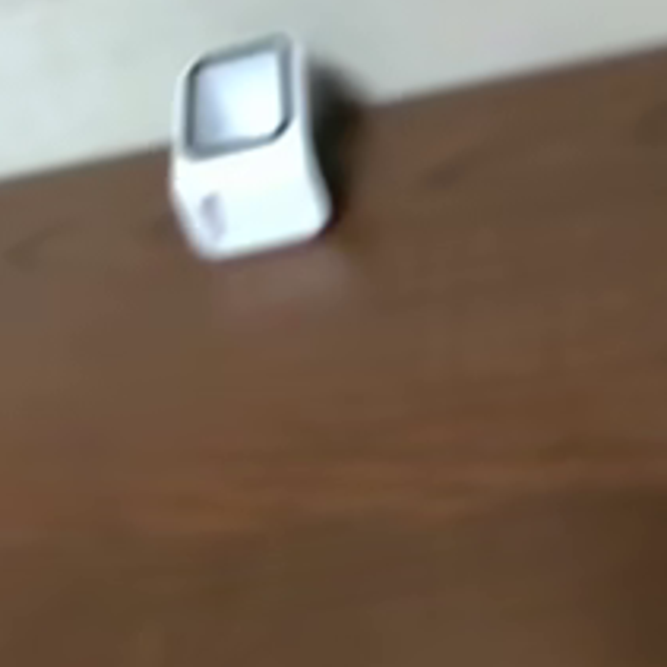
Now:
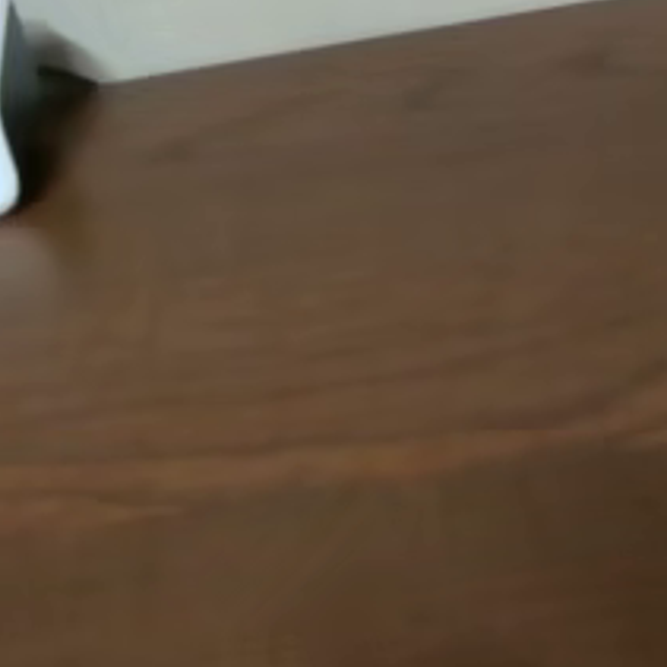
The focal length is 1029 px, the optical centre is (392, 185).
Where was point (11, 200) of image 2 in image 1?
[318, 230]
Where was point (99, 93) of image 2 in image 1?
[370, 114]
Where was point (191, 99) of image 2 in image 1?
[449, 120]
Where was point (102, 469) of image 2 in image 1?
[432, 465]
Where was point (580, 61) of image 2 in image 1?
out of view
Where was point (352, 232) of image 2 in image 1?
[604, 261]
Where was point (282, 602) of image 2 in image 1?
[581, 578]
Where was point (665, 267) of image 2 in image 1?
out of view
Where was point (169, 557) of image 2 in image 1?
[493, 539]
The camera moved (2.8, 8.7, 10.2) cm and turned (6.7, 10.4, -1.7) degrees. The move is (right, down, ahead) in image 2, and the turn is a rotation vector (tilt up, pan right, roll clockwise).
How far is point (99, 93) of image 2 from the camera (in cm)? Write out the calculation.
In image 1: (370, 114)
Lens distortion: small
With the camera's turn undone = (370, 114) rotated by (-6.7, -10.4, 1.7) degrees = (181, 231)
Parallax in y = 231 − 93 = 138 px
Pixels from centre = 231 − 185 = 46 px
Depth = (focal length × move down − pixels from centre × move ahead) ÷ parallax = (1029 × 8.7 − 46 × 10.2) ÷ 138 = (8952.3 − 469.2) ÷ 138 = 8483.1 ÷ 138 = 61.5 cm
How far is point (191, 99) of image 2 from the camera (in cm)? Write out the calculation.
In image 1: (449, 120)
Lens distortion: small
With the camera's turn undone = (449, 120) rotated by (-6.7, -10.4, 1.7) degrees = (261, 240)
Parallax in y = 240 − 99 = 141 px
Pixels from centre = 240 − 185 = 55 px
Depth = (focal length × move down − pixels from centre × move ahead) ÷ parallax = (1029 × 8.7 − 55 × 10.2) ÷ 141 = (8952.3 − 561) ÷ 141 = 8391.3 ÷ 141 = 59.5 cm
